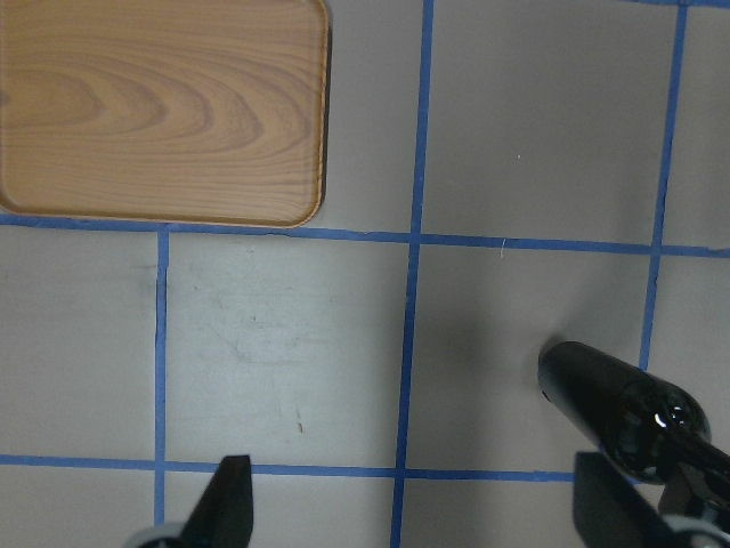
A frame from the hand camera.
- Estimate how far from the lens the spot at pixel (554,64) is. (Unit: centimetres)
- 50 centimetres
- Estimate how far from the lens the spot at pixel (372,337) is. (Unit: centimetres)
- 52 centimetres
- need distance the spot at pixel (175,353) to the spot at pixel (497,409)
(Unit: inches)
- 13 inches
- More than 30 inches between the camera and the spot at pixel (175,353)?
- no
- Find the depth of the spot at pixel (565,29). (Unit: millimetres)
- 498 millimetres
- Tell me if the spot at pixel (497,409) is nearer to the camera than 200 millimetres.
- no
